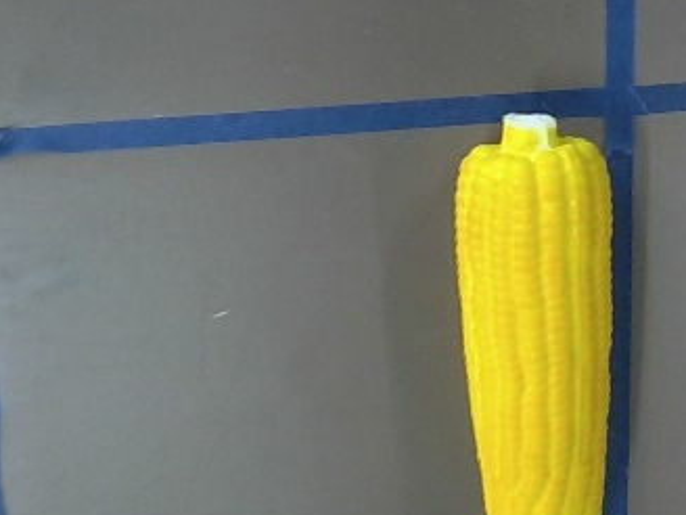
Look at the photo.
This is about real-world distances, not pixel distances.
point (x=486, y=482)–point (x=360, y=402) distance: 0.06 m
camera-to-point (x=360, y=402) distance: 0.37 m
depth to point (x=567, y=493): 0.33 m
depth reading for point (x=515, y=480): 0.33 m
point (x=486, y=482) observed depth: 0.34 m
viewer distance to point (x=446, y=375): 0.37 m
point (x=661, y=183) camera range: 0.34 m
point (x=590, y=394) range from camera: 0.32 m
